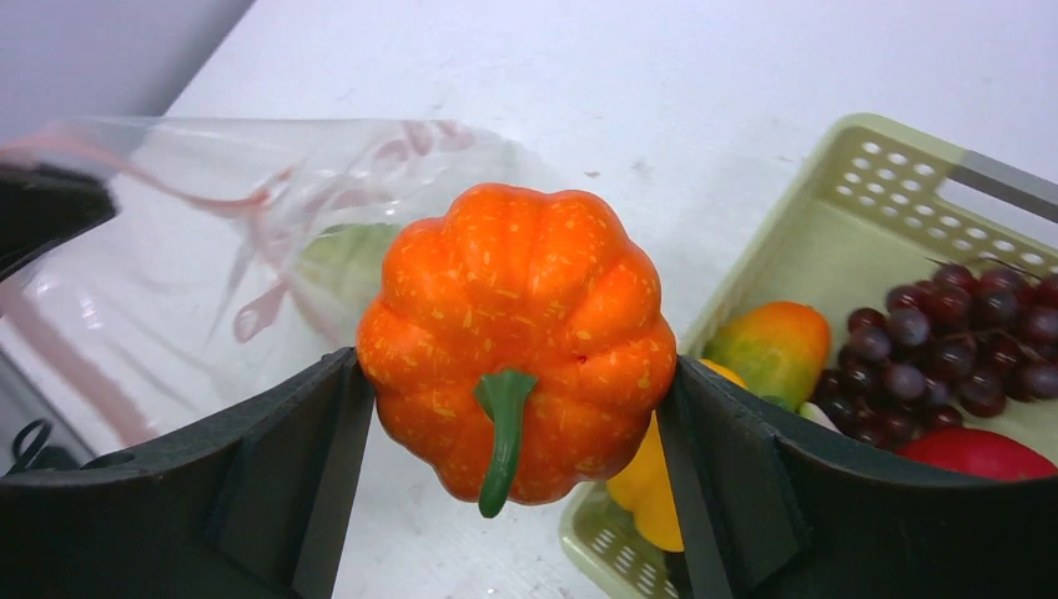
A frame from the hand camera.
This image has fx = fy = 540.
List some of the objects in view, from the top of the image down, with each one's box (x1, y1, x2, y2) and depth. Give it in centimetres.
- green plastic basket: [560, 115, 1058, 599]; 36.2 cm
- dark red grape bunch: [810, 260, 1058, 449]; 28.5 cm
- red fruit: [932, 263, 977, 292]; 29.8 cm
- red fruit: [1034, 273, 1058, 308]; 28.4 cm
- red fruit: [886, 285, 927, 312]; 30.1 cm
- red fruit: [922, 286, 972, 329]; 28.2 cm
- orange green mango: [702, 301, 831, 412]; 30.4 cm
- red fruit: [847, 307, 886, 333]; 31.9 cm
- red fruit: [978, 336, 1023, 376]; 28.3 cm
- yellow bell pepper: [606, 359, 746, 553]; 24.7 cm
- red fruit: [923, 406, 963, 429]; 29.1 cm
- red fruit: [876, 412, 916, 444]; 29.4 cm
- red fruit: [896, 428, 1058, 482]; 25.9 cm

